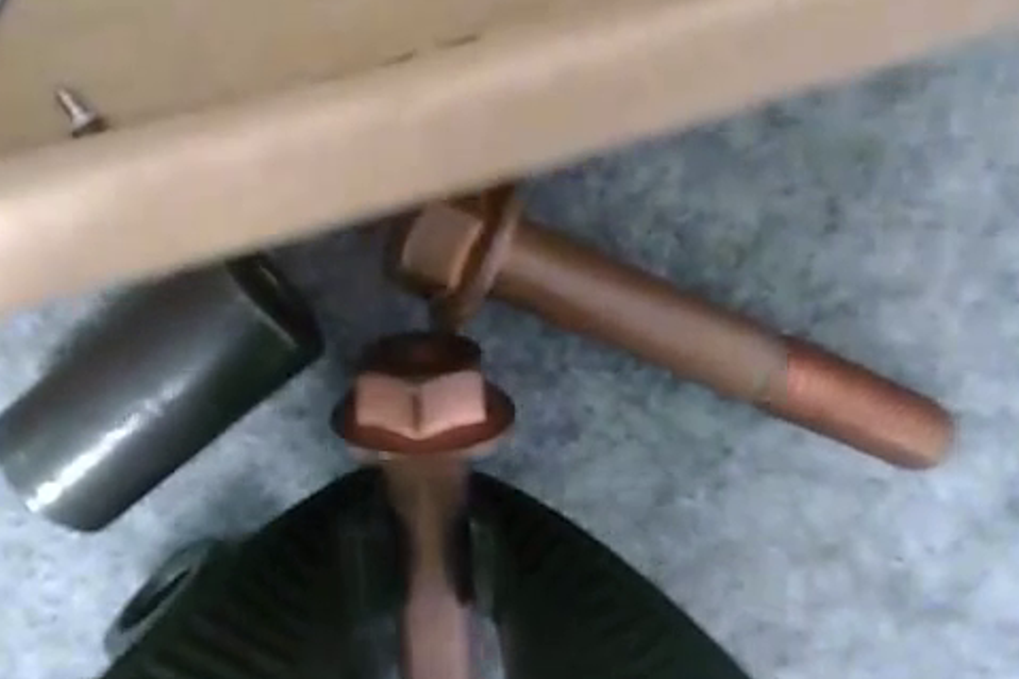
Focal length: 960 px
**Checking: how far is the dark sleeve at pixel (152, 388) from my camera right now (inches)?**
4.0

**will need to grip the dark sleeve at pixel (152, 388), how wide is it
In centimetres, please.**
1.8

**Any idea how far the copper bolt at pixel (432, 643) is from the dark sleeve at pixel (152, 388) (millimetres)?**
44

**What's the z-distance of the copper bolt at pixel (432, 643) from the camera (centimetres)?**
11.5

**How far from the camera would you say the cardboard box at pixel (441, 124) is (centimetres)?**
4.5

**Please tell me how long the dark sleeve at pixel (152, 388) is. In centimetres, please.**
3.7

